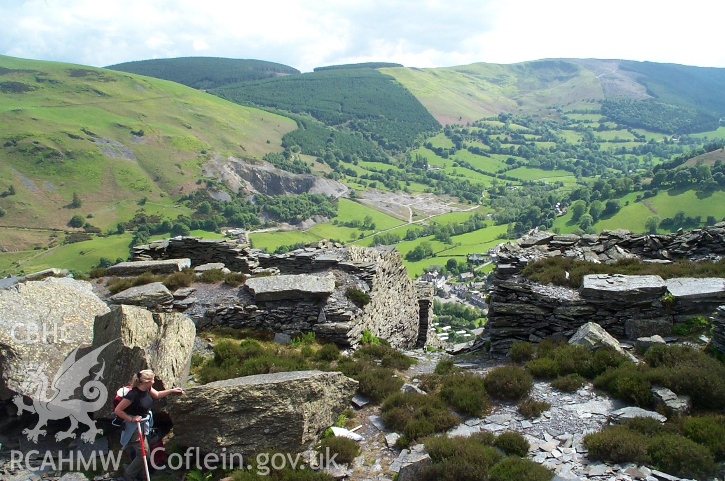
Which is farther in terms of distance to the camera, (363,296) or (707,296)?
(363,296)

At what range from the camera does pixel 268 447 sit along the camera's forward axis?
811cm

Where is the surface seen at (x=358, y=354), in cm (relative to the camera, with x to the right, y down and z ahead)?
(-13, 354, 1360)

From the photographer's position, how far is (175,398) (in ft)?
27.6

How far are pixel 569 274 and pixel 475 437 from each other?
7735 millimetres

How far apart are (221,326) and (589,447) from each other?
11.4 metres

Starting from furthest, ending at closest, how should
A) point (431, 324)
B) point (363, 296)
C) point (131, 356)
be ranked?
point (431, 324) → point (363, 296) → point (131, 356)

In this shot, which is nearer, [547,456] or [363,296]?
[547,456]

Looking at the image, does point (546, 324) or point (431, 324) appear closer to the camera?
point (546, 324)

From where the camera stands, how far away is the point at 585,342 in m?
11.0

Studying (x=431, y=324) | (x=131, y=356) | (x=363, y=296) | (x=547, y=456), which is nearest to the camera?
(x=547, y=456)

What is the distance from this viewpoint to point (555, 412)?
9.02 metres

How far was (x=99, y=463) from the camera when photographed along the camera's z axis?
8.48 m

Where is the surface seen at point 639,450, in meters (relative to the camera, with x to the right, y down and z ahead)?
(4.40, 3.33, 6.98)

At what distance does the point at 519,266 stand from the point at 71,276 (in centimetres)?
1836

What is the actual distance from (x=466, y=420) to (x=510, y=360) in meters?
3.76

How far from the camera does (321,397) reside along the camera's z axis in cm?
895

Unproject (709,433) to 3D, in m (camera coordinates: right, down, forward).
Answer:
(5.69, 3.16, 7.19)

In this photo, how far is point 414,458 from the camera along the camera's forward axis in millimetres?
7750

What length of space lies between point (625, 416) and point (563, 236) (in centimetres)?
1107

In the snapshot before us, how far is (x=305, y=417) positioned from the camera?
8344 mm

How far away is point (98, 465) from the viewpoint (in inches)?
332

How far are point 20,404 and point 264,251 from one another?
15.5 metres
